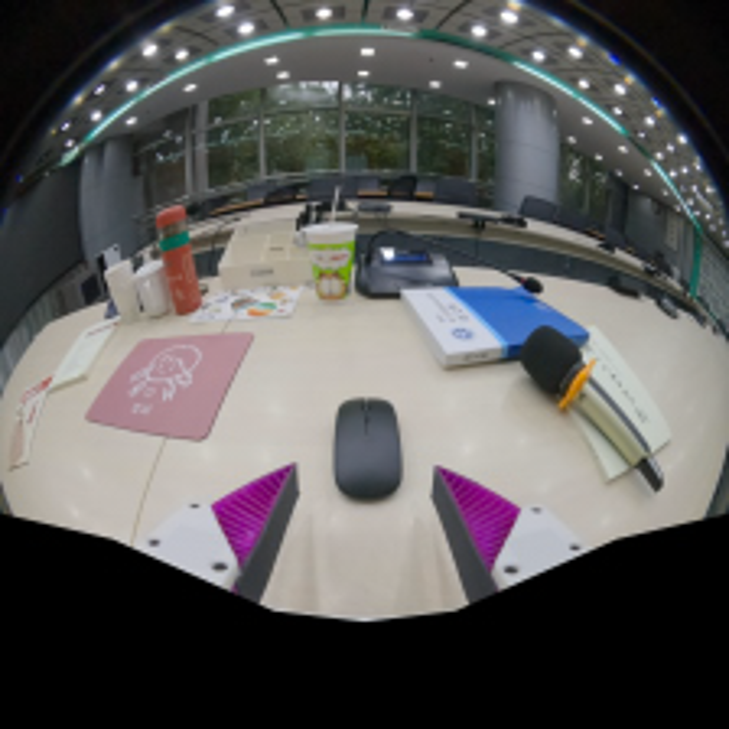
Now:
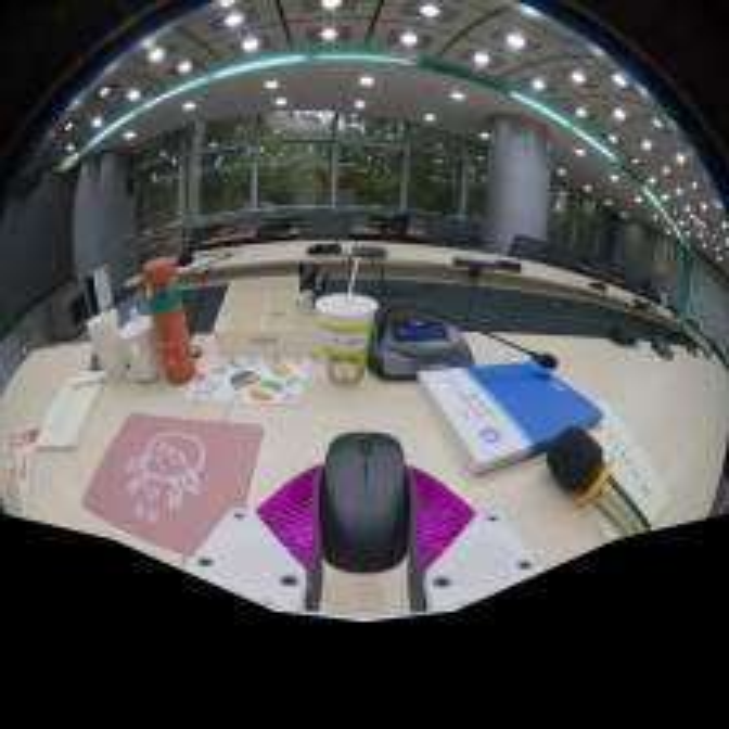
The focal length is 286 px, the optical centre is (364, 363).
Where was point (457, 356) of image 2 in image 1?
[441, 278]
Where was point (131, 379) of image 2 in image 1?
[143, 317]
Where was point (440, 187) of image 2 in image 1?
[452, 152]
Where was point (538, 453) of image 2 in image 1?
[515, 358]
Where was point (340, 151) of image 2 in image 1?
[347, 119]
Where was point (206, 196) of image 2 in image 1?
[214, 170]
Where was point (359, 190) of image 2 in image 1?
[370, 156]
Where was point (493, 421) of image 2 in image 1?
[467, 324]
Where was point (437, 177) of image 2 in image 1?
[447, 141]
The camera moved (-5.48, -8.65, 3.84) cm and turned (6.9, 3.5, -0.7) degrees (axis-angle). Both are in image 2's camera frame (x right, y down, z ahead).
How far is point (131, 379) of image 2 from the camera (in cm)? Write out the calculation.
Same point in image 1: (143, 317)
Lens distortion: too large to triangulate
Estimated depth ≈ 44.0 cm
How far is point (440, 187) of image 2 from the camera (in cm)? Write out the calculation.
Same point in image 1: (452, 152)
Lens distortion: too large to triangulate
Estimated depth ≈ 451.3 cm
